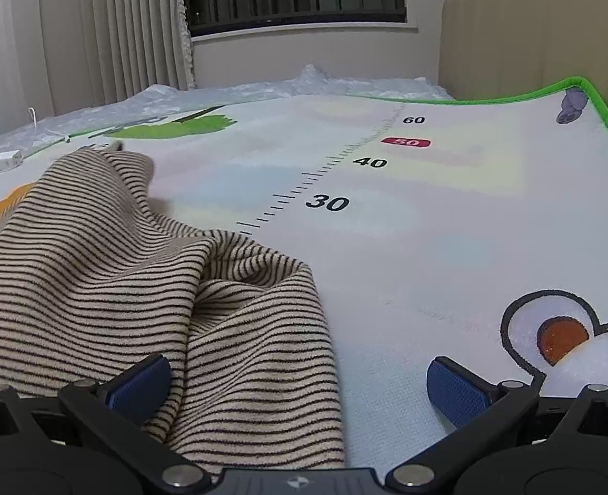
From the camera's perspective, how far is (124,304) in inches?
5.49

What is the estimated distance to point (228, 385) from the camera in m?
0.120

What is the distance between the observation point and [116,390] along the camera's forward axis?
0.288 feet

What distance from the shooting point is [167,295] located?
143 millimetres

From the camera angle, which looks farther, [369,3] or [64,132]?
[369,3]

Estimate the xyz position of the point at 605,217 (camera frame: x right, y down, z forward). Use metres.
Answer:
(0.208, -0.023, 0.211)

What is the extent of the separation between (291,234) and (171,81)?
2221 mm

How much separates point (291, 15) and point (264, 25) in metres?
0.172

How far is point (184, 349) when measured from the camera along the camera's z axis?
0.426ft

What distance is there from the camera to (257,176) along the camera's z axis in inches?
13.81

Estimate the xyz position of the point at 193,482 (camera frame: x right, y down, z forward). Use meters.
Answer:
(-0.017, 0.037, 0.052)

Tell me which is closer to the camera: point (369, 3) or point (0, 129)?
point (0, 129)

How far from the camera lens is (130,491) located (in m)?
0.047

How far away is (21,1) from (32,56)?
0.342 m

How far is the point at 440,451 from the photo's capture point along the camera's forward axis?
60mm

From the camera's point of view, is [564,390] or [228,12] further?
[228,12]

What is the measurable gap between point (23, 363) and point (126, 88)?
2488mm

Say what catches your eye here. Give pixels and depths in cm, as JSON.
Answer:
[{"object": "striped garment", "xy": [146, 288], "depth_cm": 14.5}, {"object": "padded beige panel", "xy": [557, 26], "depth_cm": 33.9}, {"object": "white charger", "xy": [7, 160], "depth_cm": 61.1}, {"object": "play mat", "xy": [478, 237], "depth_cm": 23.3}]
